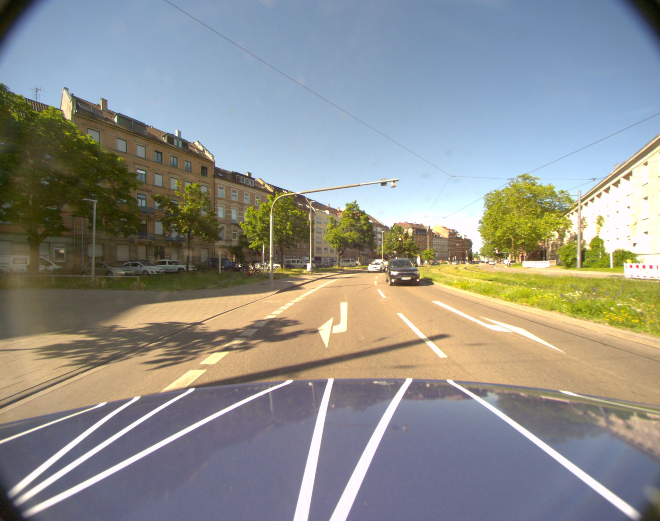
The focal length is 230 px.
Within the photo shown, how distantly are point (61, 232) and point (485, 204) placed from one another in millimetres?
56958

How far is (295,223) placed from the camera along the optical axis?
2940 centimetres

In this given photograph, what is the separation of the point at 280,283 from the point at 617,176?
4311 centimetres

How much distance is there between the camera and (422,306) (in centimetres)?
842

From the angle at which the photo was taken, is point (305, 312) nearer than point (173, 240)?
Yes

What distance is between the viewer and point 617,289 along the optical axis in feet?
28.7

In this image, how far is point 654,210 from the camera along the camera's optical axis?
22.1 meters

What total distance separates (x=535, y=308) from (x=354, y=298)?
624 centimetres

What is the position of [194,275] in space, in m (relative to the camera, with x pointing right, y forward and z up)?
(-13.30, 22.62, -1.16)

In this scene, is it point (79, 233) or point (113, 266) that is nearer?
point (113, 266)

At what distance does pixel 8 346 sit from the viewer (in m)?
4.54

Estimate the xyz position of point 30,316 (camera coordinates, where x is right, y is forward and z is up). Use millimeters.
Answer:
(-8983, 6927, -1591)

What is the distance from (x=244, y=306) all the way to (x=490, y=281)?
1569 cm

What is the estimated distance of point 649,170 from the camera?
2281 centimetres

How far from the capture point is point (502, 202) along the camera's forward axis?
144 feet

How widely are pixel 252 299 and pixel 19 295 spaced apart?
1057 cm

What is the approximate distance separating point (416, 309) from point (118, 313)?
9.61 m

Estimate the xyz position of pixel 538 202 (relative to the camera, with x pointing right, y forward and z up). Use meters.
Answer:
(37.18, 41.63, 10.80)

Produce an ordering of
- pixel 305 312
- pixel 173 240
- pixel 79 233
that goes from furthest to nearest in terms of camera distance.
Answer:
1. pixel 173 240
2. pixel 79 233
3. pixel 305 312

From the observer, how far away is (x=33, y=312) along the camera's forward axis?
7.41 metres

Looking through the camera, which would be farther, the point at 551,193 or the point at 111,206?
the point at 551,193

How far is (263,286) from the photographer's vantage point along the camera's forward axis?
1503 cm

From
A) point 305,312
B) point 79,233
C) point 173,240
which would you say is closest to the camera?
point 305,312
